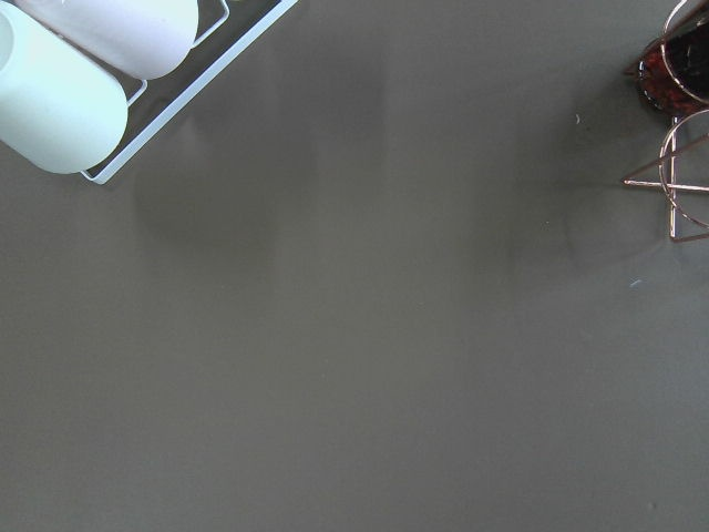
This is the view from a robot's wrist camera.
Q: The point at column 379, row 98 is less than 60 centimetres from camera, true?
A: Yes
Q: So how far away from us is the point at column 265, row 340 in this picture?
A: Around 39.9 centimetres
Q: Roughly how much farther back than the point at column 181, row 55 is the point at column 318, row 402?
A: Around 6.5 centimetres
